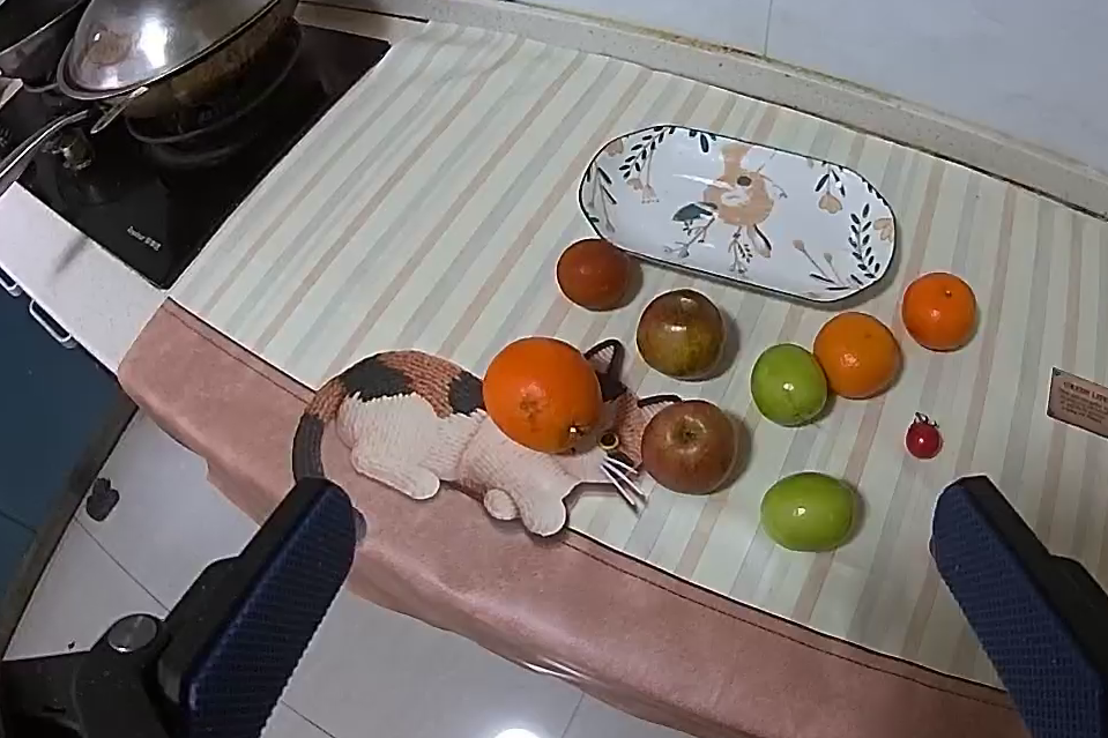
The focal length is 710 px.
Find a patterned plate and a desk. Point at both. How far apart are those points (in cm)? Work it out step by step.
Patterned plate: pixel (737, 215), depth ≈ 62.6 cm
Desk: pixel (425, 185), depth ≈ 66.5 cm
Offset in the image plane ≈ 29.7 cm
Depth offset = 66.5 - 62.6 = 3.9 cm
Straight-line distance = √(offset in the image plane² + depth offset²) = √(29.7² + 3.9²) = 30.0 cm
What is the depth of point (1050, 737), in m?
0.067
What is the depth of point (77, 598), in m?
1.075
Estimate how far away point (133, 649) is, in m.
0.062
